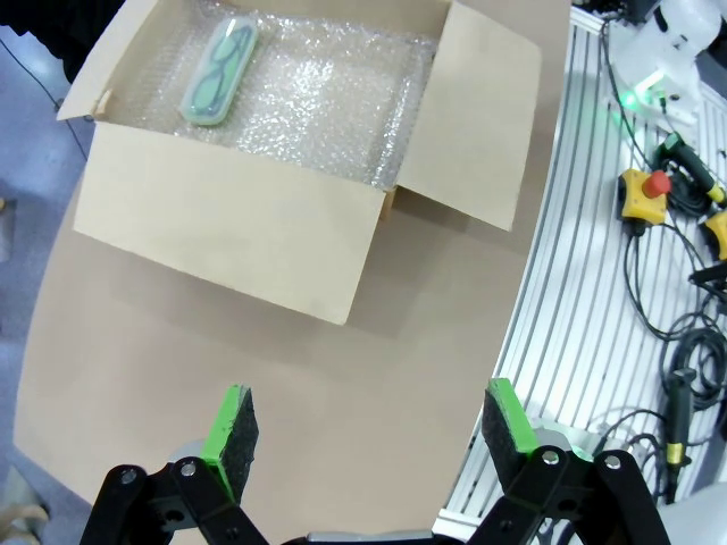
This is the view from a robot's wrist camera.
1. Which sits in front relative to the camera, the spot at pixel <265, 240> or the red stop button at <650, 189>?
the spot at pixel <265, 240>
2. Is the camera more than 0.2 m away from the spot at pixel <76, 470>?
yes
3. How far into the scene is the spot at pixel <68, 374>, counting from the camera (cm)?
43.8 cm
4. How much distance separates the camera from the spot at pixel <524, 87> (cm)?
39.2 cm
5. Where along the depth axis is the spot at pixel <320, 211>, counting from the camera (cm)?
36.7 cm
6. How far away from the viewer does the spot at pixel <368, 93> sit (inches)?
18.4 in
